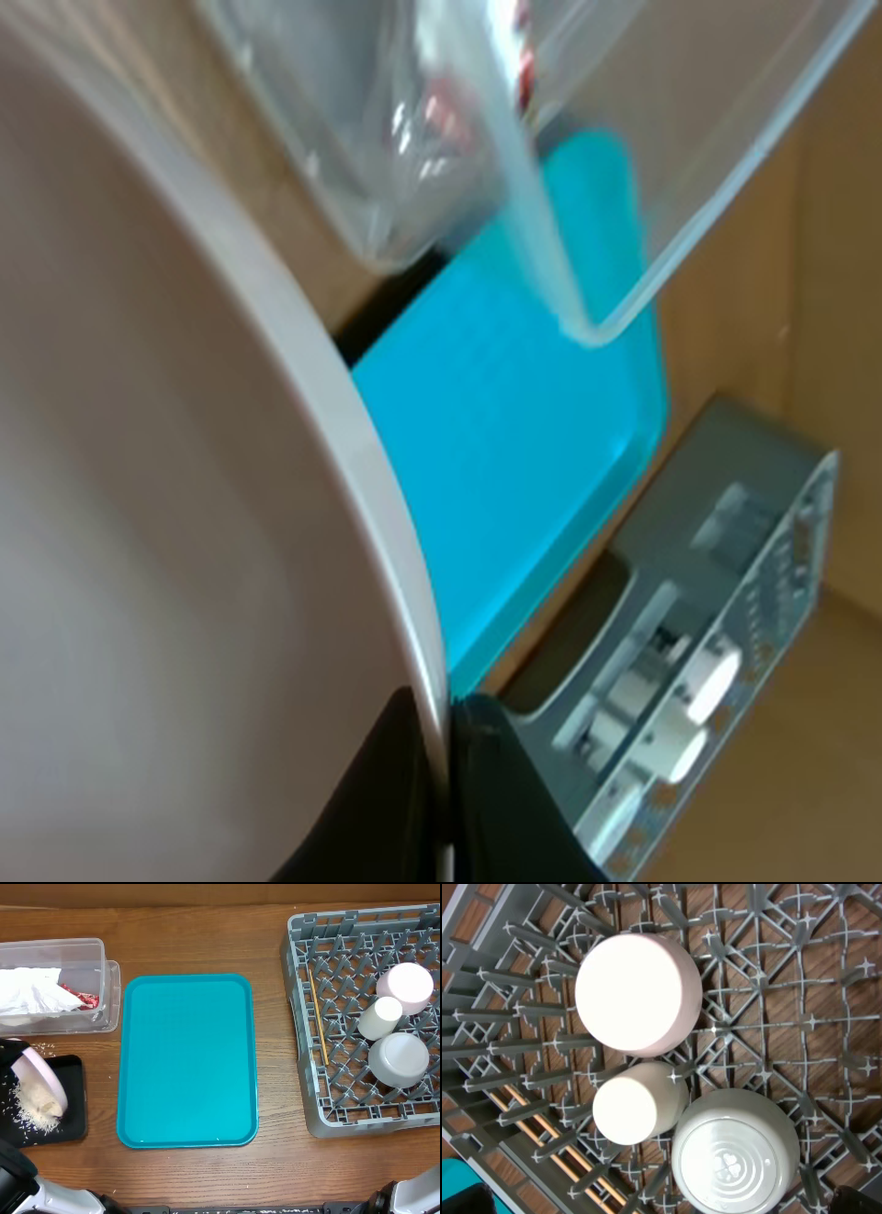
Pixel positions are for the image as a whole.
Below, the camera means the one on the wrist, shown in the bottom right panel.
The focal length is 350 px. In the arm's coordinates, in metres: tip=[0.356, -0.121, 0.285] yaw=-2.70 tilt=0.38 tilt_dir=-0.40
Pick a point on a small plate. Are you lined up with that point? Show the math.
Small plate: at (638, 994)
Going straight down, the gripper lands at: (732, 1071)
Gap right in the image: about -0.075 m
Gap up in the image: about 0.073 m
Image right, in the arm's axes = (cos(yaw), sin(yaw)) = (cos(-2.70), sin(-2.70)) = (-0.904, -0.427)
Image up, in the arm's axes = (-sin(yaw), cos(yaw)) = (0.427, -0.904)
Move = gap right * image right + gap up * image up = -0.075 * (-0.904, -0.427) + 0.073 * (0.427, -0.904) = (0.099, -0.034) m
Goal = tip + move = (0.356, -0.121) + (0.099, -0.034) = (0.455, -0.155) m
Distance to move = sqrt(0.099^2 + (-0.034)^2) = 0.105 m
Lined up (within 0.02 m)? 0.105 >= 0.02, so no
